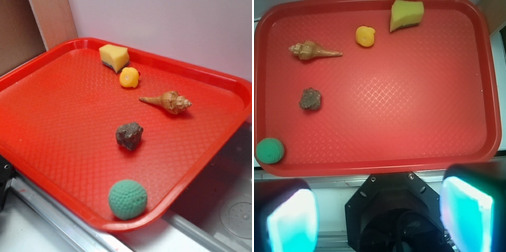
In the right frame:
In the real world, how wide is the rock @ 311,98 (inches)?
1.2 inches

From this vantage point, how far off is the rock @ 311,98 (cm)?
27.0 centimeters

